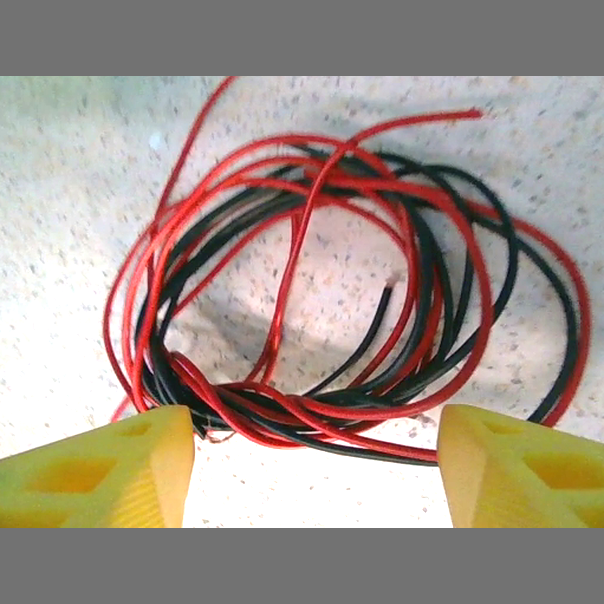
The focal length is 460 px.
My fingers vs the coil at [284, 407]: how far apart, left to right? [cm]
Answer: 1.0 cm to the left
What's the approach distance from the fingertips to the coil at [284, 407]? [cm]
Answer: 5.6 cm
